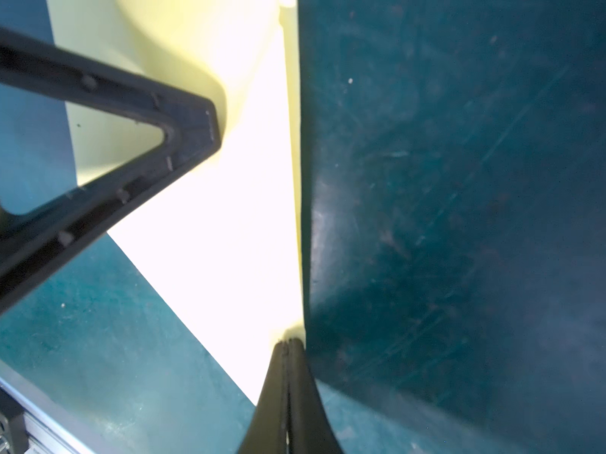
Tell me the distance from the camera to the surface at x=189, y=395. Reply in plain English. Roughly 12.9 cm.
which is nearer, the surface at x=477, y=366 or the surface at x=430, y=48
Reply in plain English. The surface at x=430, y=48 is closest.
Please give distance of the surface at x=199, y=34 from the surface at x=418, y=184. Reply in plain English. About 7.7 cm apart.
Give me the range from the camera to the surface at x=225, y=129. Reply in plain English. About 8.0 cm from the camera.
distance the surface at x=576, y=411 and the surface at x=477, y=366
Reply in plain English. My estimate is 2.5 cm.
